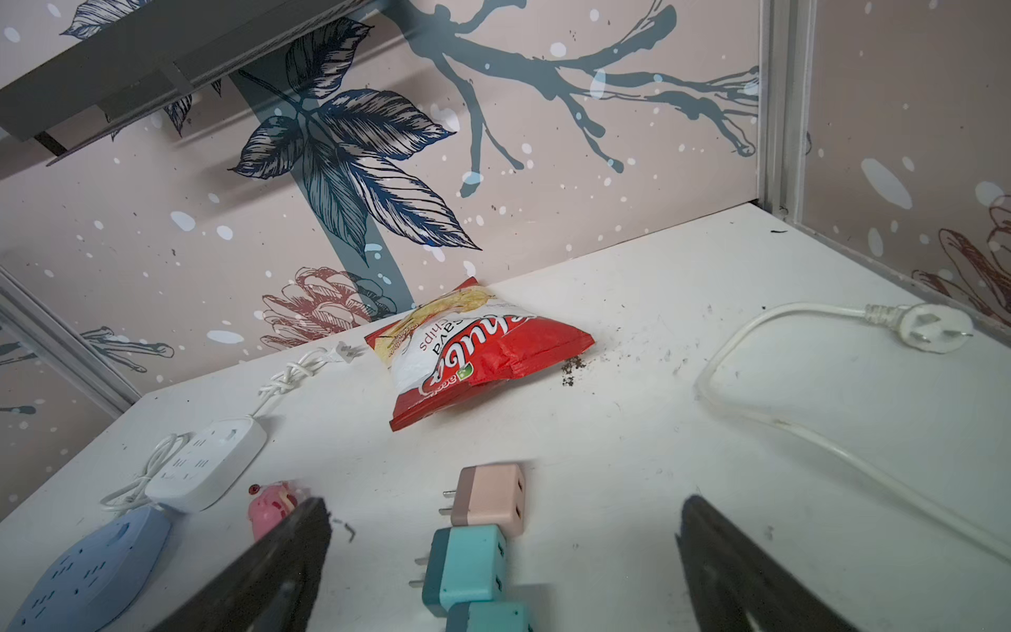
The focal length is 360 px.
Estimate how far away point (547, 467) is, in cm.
27.8
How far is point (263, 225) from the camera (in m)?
0.56
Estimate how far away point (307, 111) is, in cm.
48.6
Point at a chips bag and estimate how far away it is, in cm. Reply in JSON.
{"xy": [468, 343], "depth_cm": 34.2}
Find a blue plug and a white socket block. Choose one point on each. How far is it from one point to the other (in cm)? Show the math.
Blue plug: at (465, 575), depth ≈ 21.0 cm
White socket block: at (208, 464), depth ≈ 38.2 cm
Difference across the image ≈ 29.6 cm
Depth difference = 38.2 - 21.0 = 17.2 cm
Straight-line distance = sqrt(difference across the image^2 + depth difference^2) = sqrt(29.6^2 + 17.2^2) = 34.2 cm
